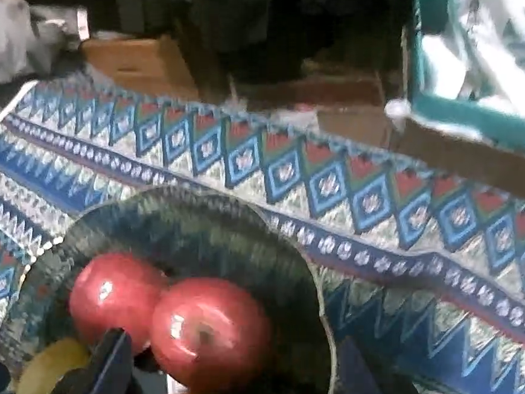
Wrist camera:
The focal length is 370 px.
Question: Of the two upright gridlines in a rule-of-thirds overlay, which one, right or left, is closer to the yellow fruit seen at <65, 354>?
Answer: left

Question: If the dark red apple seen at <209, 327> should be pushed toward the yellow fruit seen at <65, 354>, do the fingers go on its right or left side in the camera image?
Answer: right

